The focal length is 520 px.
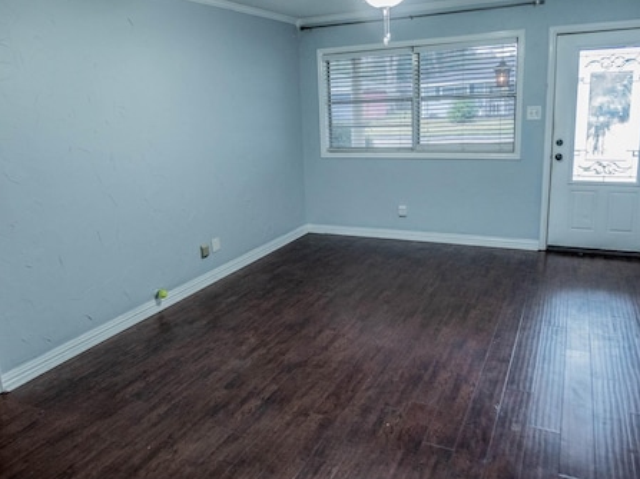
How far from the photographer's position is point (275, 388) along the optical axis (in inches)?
114

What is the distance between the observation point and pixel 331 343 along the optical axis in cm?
340

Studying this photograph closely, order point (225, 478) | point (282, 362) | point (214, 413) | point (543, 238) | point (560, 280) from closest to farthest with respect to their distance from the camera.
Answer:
point (225, 478)
point (214, 413)
point (282, 362)
point (560, 280)
point (543, 238)

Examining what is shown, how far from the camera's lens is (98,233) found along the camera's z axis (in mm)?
3425

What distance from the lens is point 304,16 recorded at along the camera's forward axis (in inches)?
214

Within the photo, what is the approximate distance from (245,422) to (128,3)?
2.86 metres

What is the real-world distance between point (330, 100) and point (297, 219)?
139 centimetres

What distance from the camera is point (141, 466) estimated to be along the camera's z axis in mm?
2301

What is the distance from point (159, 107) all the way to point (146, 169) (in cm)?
49

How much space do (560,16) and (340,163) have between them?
2528mm

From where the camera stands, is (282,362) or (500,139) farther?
(500,139)

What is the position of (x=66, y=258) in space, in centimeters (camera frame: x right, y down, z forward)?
(-160, 12, 322)

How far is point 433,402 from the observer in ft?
8.98

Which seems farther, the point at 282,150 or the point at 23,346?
the point at 282,150

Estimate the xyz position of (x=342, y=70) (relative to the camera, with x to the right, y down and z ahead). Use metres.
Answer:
(0.25, -1.86, 5.72)

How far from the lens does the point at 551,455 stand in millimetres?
2311

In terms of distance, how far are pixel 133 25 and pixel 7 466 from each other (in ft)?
9.28

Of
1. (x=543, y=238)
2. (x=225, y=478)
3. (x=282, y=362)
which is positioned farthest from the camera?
(x=543, y=238)

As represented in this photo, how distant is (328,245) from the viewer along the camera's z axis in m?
5.68

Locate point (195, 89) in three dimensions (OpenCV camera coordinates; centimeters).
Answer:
(-102, -123, 419)

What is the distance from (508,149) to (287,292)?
8.69 ft

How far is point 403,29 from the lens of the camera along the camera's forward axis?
17.2ft

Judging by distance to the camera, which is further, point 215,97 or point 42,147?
point 215,97
